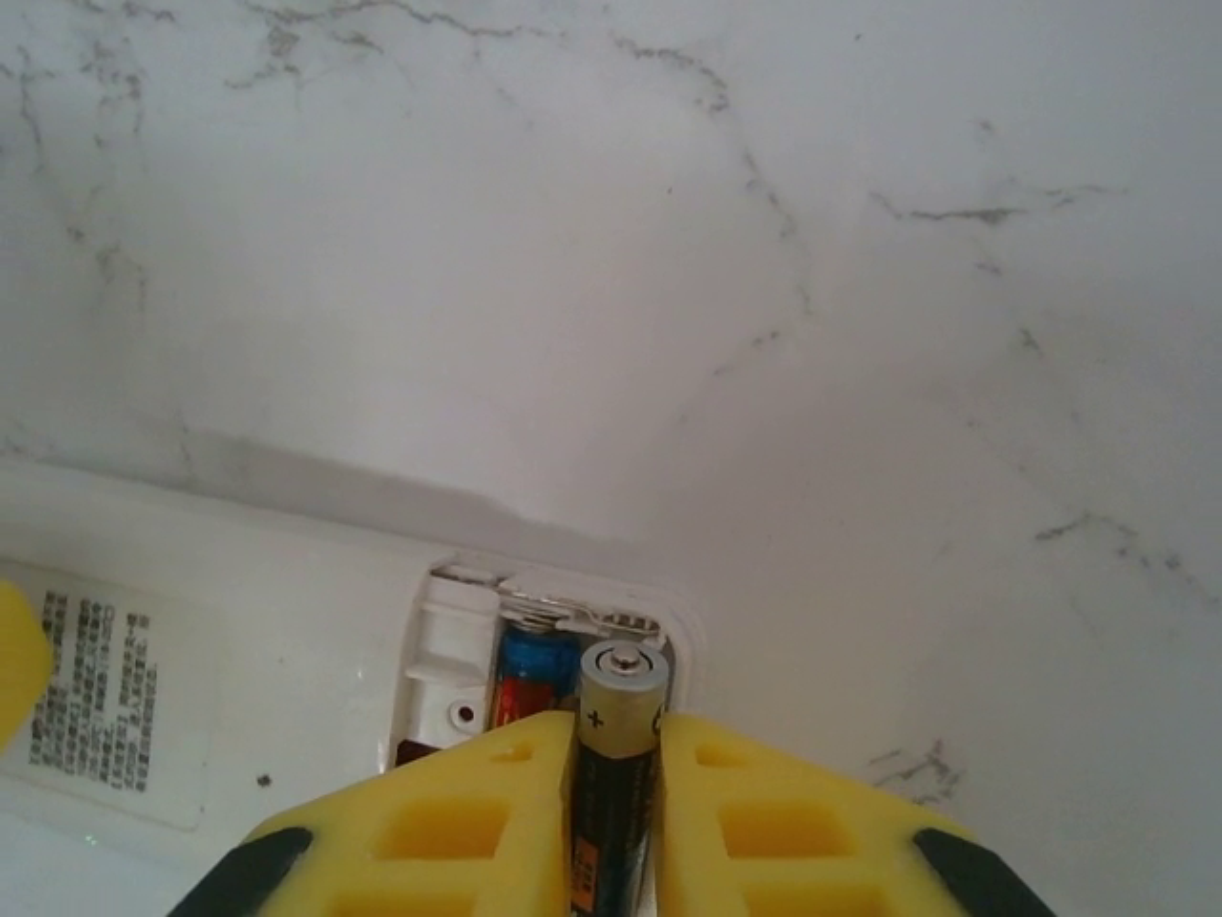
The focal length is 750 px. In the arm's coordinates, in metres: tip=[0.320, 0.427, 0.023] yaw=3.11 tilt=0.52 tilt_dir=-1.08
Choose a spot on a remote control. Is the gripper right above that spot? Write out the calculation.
Remote control: pixel (231, 633)
Spot straight below the gripper: (615, 754)
Offset right in the picture: about -0.051 m
Offset up in the picture: about 0.013 m
Picture right, in the arm's axes = (cos(yaw), sin(yaw)) = (cos(3.11), sin(3.11)) = (-1.000, 0.032)
Picture up, in the arm's axes = (-sin(yaw), cos(yaw)) = (-0.032, -1.000)
Move = offset right * picture right + offset up * picture up = -0.051 * (-1.000, 0.032) + 0.013 * (-0.032, -1.000) = (0.051, -0.015) m
Target = tip + move = (0.320, 0.427) + (0.051, -0.015) = (0.371, 0.412) m
Distance to move = sqrt(0.051^2 + (-0.015)^2) = 0.053 m
Lined up (within 0.02 m)? 0.053 >= 0.02, so no
